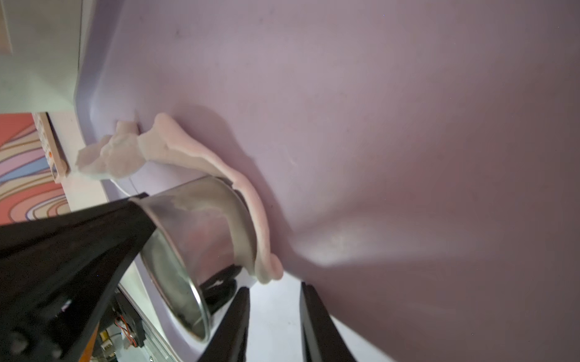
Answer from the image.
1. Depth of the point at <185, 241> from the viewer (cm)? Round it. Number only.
9
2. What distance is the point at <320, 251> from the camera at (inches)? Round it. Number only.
4
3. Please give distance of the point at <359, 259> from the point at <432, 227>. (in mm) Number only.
28
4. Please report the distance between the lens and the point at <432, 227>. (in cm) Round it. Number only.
7
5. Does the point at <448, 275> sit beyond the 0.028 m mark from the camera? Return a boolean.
true
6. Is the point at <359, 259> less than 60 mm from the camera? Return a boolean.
false
